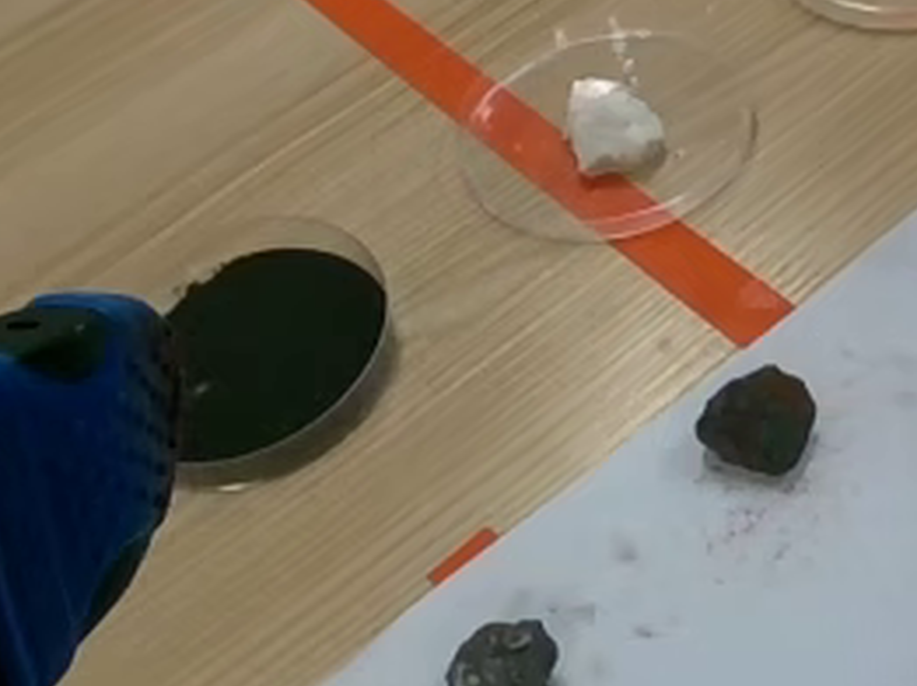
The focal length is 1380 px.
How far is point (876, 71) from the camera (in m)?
0.424
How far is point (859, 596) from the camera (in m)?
0.316
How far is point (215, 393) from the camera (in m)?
0.381
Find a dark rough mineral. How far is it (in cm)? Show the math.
Pixel: (754, 425)
Edges: (714, 396), (805, 442)
Apparent span = √((805 − 714)² + (442 − 396)²) = 102 px
Real span ≈ 2.5 cm
Distance from the camera = focal length × real span / apparent span = 1380 × 2.5 / 102 = 33.8 cm
